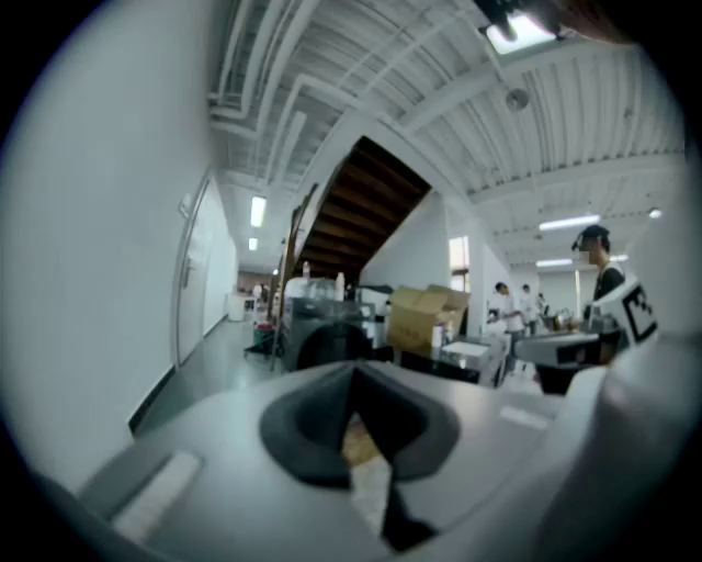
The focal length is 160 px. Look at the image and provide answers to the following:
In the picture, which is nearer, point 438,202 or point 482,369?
point 482,369

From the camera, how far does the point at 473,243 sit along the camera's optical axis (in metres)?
2.393

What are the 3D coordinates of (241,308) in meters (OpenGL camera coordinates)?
(-3.017, -0.759, -3.955)

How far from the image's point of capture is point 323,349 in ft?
3.147

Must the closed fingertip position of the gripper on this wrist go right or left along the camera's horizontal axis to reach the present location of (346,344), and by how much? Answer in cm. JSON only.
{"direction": "left", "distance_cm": 5.2}

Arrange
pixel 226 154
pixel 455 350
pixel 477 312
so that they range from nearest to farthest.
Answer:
pixel 455 350, pixel 226 154, pixel 477 312

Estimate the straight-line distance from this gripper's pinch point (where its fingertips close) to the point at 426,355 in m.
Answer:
0.987

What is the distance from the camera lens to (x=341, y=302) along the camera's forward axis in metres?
1.038

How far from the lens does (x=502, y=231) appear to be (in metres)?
3.006

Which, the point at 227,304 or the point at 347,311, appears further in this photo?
the point at 227,304

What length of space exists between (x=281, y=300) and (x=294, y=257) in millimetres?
706

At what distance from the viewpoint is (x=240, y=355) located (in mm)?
1803

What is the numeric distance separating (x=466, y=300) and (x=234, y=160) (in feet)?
10.713

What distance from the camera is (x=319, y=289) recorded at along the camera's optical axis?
189.6cm

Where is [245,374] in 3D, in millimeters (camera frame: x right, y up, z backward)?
(-1097, -957, -1369)

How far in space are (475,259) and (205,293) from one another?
4268 millimetres

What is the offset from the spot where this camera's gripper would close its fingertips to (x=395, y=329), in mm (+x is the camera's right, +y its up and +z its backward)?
(415, -432, -1462)

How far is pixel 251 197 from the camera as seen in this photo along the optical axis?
2.469m

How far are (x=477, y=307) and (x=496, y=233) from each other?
2.389m

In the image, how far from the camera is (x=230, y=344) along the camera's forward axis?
81.89 inches

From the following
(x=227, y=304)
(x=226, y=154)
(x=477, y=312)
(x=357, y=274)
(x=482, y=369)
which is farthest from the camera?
(x=227, y=304)

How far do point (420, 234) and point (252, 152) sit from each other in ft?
7.906

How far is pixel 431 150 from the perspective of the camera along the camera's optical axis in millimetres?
1480

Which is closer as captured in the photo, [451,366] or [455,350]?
[451,366]

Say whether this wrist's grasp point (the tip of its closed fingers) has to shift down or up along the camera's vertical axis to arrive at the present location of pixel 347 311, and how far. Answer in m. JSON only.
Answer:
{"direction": "down", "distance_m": 0.141}

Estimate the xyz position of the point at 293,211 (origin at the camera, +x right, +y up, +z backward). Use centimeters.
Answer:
(-104.6, 123.2, -268.1)

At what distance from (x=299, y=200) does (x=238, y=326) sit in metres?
2.962
